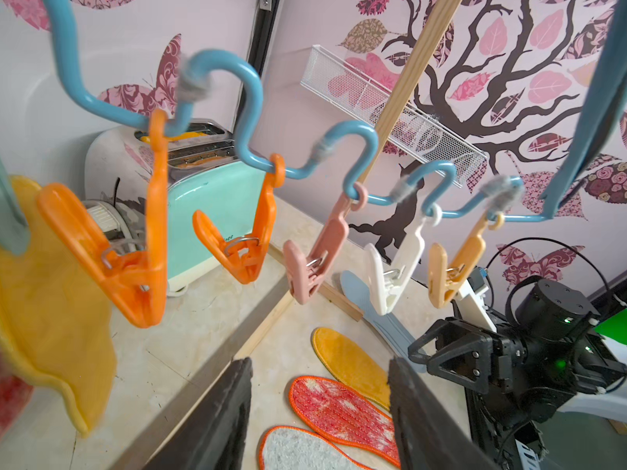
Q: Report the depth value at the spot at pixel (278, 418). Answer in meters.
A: It's roughly 0.371m from the lens.
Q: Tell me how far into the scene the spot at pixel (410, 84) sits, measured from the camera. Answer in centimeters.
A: Looks like 32.7cm.
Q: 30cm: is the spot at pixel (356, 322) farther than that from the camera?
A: Yes.
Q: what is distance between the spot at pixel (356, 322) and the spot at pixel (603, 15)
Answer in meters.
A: It comes to 0.685m.
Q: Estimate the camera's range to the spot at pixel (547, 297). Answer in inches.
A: Approximately 13.8in.
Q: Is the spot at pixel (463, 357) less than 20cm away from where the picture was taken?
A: No.
